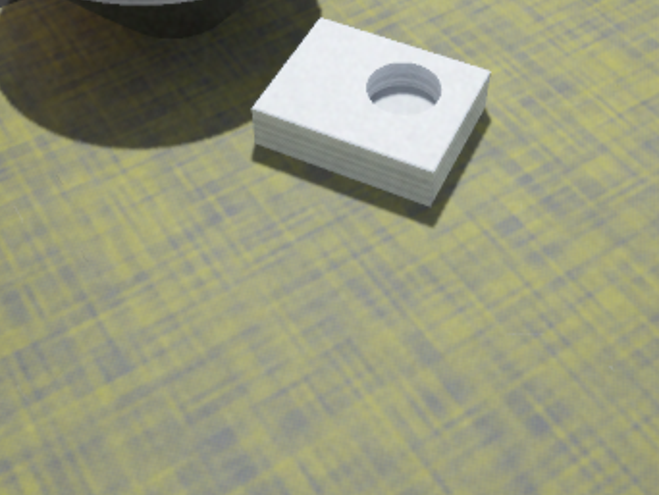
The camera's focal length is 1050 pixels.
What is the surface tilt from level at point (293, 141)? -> approx. 90°
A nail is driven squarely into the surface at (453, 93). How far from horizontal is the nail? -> approx. 90°
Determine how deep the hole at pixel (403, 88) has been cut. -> approx. 11 mm
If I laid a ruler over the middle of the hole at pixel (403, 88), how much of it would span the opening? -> approx. 25 mm
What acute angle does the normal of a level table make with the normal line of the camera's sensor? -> approx. 37°
